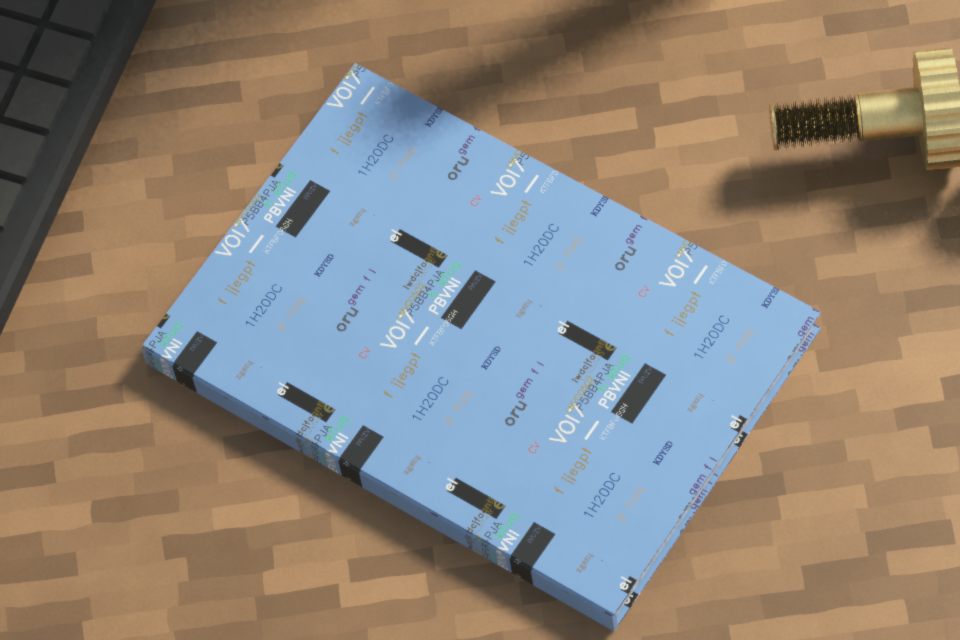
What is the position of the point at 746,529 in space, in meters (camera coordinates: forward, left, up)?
(1.307, -0.083, -0.065)

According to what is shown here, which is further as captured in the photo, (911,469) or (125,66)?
(125,66)

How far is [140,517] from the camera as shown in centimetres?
132.5

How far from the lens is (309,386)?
4.359 ft

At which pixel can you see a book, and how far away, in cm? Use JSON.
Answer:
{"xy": [484, 343], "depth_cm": 133.1}

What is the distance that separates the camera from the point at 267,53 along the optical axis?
140.0 cm

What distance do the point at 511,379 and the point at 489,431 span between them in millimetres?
19

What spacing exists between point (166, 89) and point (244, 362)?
113 millimetres

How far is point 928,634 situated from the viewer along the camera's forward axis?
1287 millimetres

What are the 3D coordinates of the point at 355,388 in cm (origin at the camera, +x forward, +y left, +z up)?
(132.7, 3.9, -2.2)

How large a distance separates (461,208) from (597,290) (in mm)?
54

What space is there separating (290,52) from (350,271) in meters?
0.093

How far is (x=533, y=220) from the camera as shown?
1.350 metres

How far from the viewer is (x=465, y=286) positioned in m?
1.341

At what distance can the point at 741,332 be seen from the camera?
1326 mm

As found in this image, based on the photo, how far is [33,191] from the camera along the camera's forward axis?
1.367 meters
